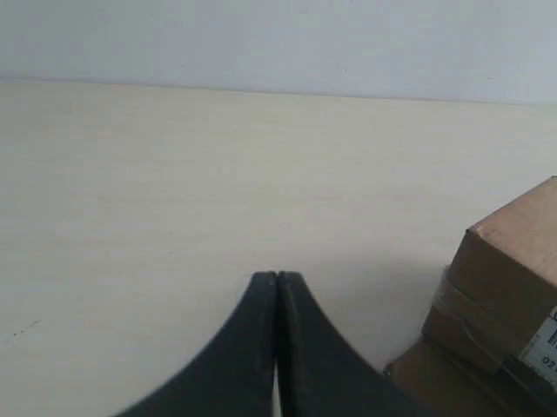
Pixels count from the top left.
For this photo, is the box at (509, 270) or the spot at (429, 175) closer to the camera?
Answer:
The box at (509, 270).
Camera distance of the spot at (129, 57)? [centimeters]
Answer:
Approximately 63.2 cm.
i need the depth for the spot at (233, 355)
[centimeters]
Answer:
Approximately 7.5 cm.
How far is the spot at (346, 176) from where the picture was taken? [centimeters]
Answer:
Approximately 50.7 cm.
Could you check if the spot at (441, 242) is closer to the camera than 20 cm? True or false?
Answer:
False.
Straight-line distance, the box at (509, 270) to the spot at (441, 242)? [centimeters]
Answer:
Approximately 17.5 cm.
